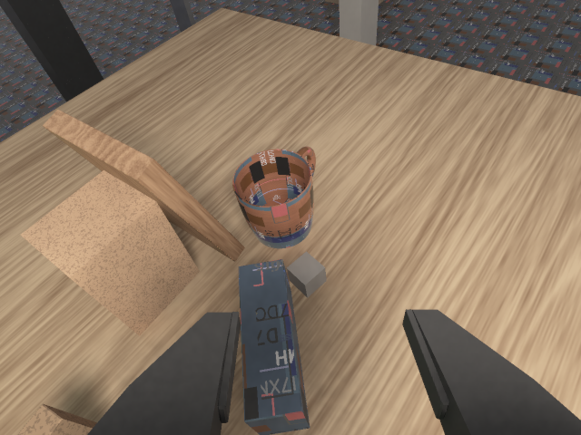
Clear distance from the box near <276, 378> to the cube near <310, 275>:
0.7 cm
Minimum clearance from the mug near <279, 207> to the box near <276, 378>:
4.7 cm
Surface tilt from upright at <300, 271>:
90°
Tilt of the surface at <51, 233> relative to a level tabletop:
0°
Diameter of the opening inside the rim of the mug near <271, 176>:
7.6 cm
